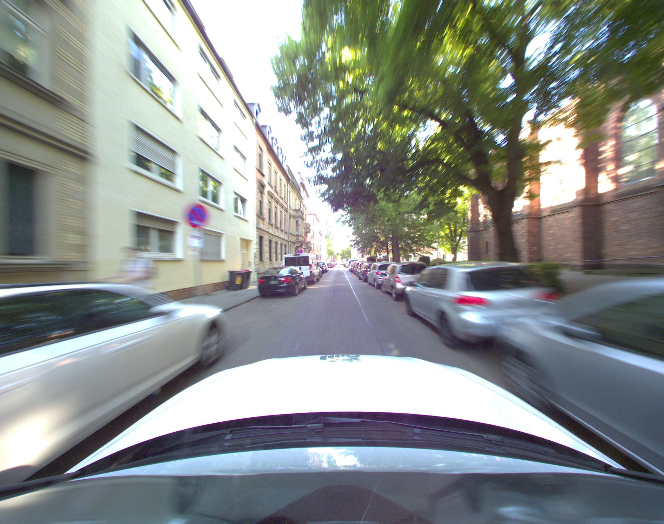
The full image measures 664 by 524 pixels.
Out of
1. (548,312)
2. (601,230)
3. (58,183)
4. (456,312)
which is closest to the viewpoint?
(548,312)

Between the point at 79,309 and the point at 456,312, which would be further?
the point at 456,312

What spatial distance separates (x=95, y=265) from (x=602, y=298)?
9.34 m

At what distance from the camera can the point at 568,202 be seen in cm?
1976

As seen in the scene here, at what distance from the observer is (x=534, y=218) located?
22187 mm

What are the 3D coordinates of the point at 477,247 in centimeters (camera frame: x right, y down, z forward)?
(1807, -160, 3189)

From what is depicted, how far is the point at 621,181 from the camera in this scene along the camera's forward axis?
53.0 ft

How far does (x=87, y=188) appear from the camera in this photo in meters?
6.18

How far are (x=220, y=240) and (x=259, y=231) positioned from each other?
6.35 metres

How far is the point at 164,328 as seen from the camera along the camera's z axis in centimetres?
277

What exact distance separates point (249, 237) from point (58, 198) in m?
11.7

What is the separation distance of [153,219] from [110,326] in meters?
7.97

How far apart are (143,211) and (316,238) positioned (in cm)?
6145

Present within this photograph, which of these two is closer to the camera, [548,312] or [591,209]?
[548,312]

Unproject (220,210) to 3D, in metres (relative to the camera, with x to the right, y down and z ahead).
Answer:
(-6.15, -2.64, 13.15)

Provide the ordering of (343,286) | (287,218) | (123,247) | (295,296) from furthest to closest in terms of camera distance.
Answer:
(287,218) > (343,286) > (295,296) > (123,247)

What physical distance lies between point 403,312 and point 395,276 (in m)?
2.53

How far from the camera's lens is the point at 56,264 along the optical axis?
536 centimetres

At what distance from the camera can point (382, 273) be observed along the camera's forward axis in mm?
11821

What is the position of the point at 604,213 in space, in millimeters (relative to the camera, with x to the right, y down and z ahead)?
(18273, -3157, 16938)

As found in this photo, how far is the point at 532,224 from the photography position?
22.1 metres

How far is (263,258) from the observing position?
20661 millimetres

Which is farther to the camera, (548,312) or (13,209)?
(13,209)
